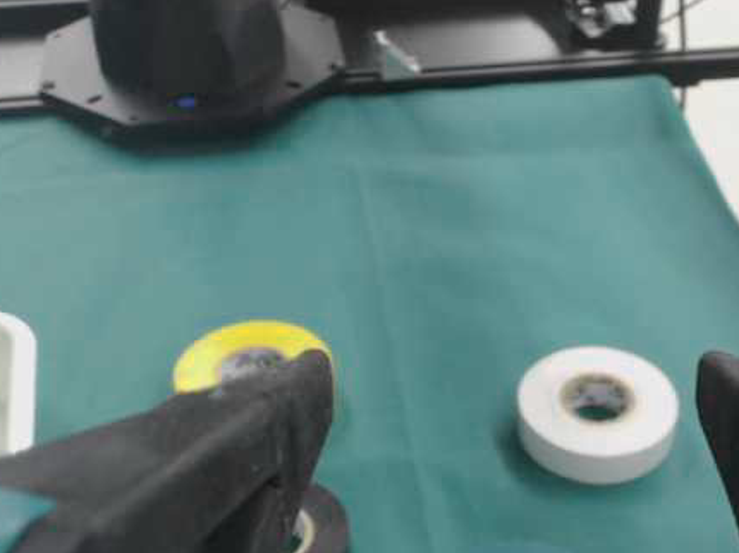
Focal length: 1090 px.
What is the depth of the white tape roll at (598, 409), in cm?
51.4
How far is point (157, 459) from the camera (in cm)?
10.8
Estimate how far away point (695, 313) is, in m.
0.604
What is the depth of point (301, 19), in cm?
82.0
